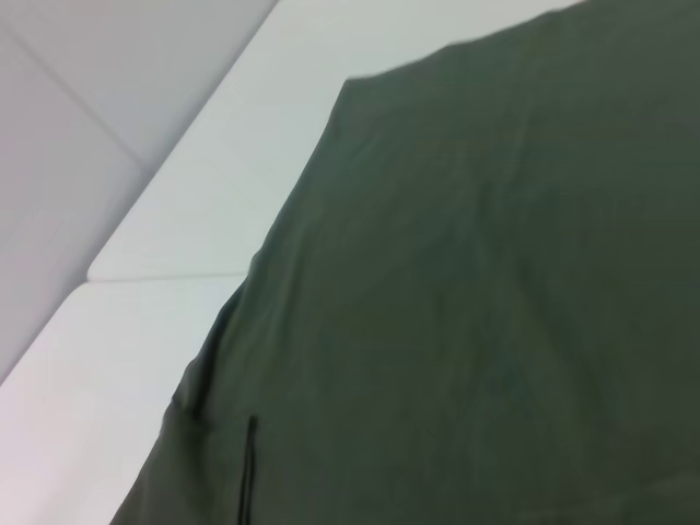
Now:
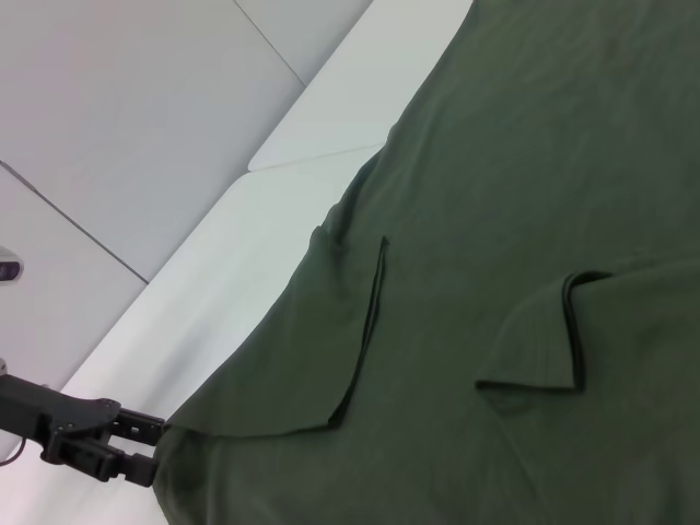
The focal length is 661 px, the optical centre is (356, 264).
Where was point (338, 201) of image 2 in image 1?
[195, 357]
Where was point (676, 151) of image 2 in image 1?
[572, 359]
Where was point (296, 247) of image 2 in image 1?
[147, 405]
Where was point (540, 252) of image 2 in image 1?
[437, 478]
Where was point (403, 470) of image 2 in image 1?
out of view
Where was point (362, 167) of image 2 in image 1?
[223, 308]
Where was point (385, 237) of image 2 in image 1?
[253, 418]
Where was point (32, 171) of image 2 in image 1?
out of view
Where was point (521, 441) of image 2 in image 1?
out of view
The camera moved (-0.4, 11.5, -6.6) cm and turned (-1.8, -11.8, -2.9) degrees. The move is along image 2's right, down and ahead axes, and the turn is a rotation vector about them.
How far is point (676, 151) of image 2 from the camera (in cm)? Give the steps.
Same point in image 1: (572, 359)
Lens distortion: small
Without the rotation = (572, 359) rotated by (1.8, 11.8, 2.9) degrees = (729, 361)
Parallax in y = 361 - 151 = 210 px
Pixels from centre = 361 - 264 = 97 px
Depth = (focal length · move down - pixels from centre · move ahead) / parallax = (661 · 11.5 - 97 · (-6.6)) / 210 = (7601.5 - (-640.2)) / 210 = 8241.7 / 210 = 39.2 cm
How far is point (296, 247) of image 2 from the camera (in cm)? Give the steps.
Same point in image 1: (147, 405)
Lens distortion: small
Without the rotation = (147, 405) rotated by (1.8, 11.8, 2.9) degrees = (284, 371)
Parallax in y = 371 - 247 = 124 px
Pixels from centre = 371 - 264 = 107 px
Depth = (focal length · move down - pixels from centre · move ahead) / parallax = (661 · 11.5 - 107 · (-6.6)) / 124 = (7601.5 - (-706.2)) / 124 = 8307.7 / 124 = 67.0 cm
